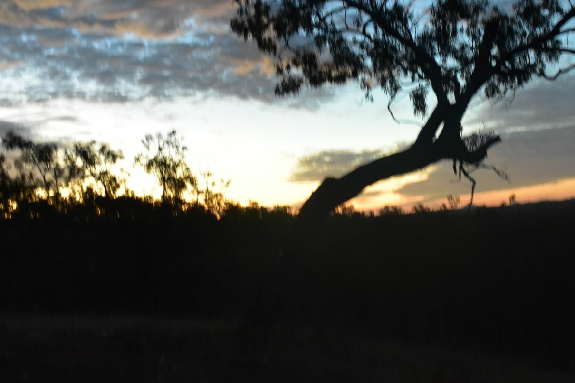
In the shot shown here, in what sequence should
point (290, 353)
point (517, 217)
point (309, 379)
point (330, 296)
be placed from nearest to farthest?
point (309, 379), point (290, 353), point (330, 296), point (517, 217)

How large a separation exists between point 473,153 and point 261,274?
1428 centimetres

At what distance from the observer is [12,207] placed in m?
31.9

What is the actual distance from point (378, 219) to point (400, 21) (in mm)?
16744

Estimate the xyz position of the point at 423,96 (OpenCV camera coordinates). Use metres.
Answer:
(2.21, -1.54, 13.59)

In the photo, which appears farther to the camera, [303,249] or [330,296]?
[330,296]

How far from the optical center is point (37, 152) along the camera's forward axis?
30.5m

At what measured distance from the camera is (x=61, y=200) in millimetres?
31247

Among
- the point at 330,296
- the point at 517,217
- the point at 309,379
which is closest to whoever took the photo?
the point at 309,379

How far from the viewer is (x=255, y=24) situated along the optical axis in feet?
44.0

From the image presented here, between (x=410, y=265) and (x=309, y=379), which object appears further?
(x=410, y=265)

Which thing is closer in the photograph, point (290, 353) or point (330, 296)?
point (290, 353)

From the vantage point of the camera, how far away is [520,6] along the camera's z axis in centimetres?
1261

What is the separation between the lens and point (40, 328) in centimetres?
1430

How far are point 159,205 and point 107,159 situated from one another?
2.62 m

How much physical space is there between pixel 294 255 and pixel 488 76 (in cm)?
399

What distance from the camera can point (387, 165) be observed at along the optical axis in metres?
12.6

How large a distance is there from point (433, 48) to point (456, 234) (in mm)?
15436

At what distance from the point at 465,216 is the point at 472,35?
53.9 ft

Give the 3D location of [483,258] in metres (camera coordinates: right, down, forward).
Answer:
(6.33, 2.14, 27.15)

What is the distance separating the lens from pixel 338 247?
27441 mm

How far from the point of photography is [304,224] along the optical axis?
12.6m

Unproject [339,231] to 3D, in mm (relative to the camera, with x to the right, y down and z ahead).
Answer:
(1760, 1314, 28426)
